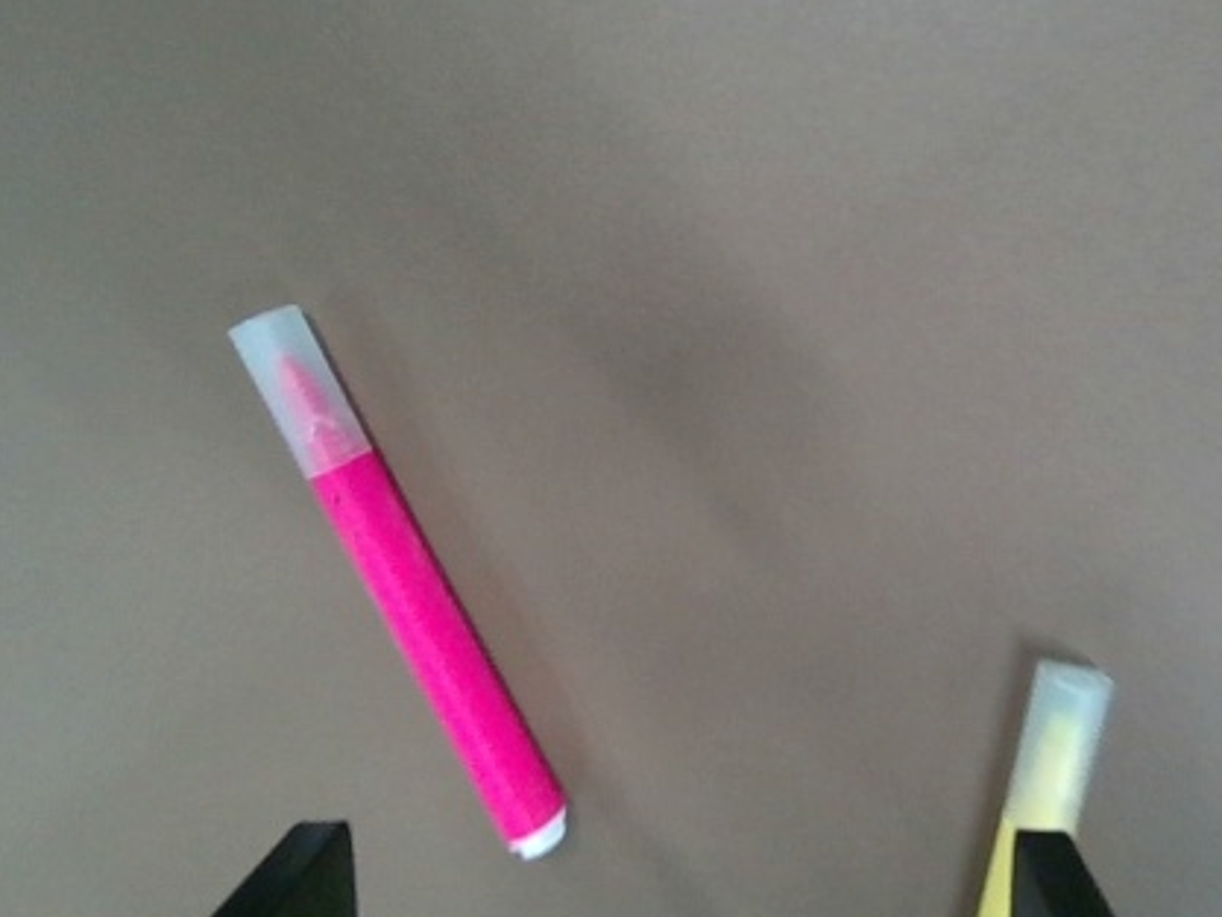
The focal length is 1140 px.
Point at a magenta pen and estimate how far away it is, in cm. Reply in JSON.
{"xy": [356, 487], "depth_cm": 24.0}
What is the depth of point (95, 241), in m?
0.247
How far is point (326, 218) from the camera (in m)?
0.239
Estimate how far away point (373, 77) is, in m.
0.232
